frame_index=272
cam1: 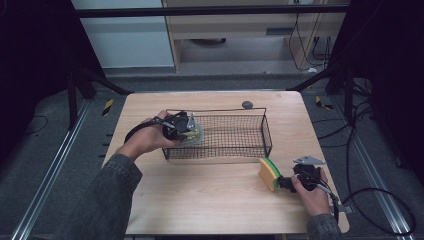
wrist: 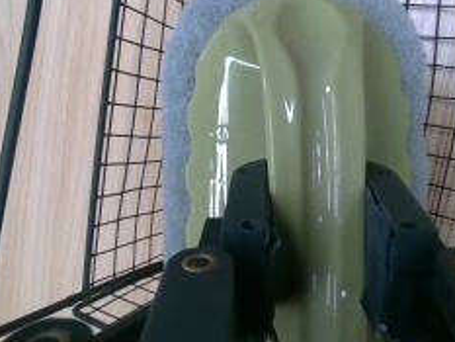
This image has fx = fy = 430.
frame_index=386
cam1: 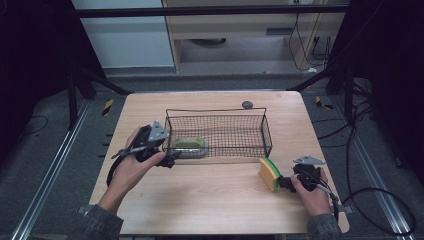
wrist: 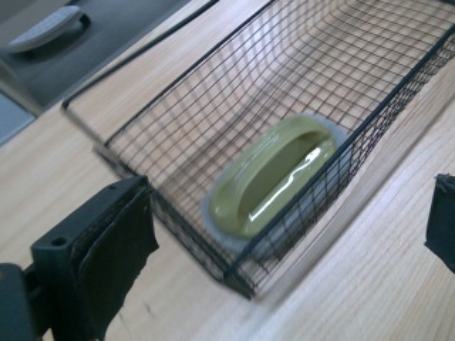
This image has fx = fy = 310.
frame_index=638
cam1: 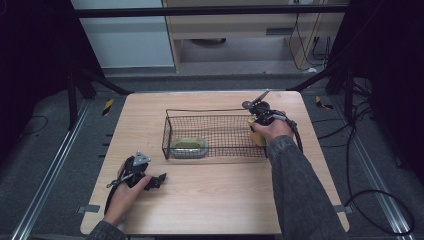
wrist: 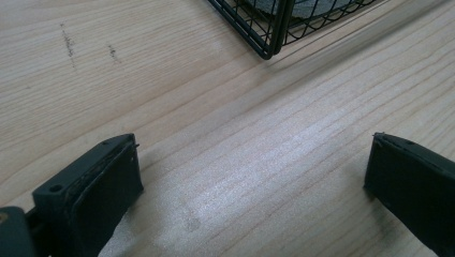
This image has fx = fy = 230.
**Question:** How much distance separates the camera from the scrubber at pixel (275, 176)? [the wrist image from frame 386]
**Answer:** 22.6 centimeters

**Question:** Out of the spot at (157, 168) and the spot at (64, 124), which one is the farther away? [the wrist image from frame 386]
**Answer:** the spot at (64, 124)

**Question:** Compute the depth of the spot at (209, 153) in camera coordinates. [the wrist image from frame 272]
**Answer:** 11.1 centimeters

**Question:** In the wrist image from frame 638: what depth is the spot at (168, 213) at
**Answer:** 9.2 centimeters

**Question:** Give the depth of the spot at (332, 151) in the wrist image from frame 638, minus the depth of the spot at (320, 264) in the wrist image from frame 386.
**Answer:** -12.4 centimeters

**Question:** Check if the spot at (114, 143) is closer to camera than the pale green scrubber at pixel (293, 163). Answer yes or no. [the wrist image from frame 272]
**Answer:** no

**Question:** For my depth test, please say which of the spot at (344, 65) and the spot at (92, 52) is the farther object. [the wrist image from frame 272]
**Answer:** the spot at (92, 52)

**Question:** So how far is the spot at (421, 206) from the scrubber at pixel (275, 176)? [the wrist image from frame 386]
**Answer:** 11.6 centimeters

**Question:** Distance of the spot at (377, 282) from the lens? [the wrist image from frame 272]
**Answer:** 7.8 centimeters

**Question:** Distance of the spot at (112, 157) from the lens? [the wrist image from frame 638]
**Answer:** 6.9 centimeters

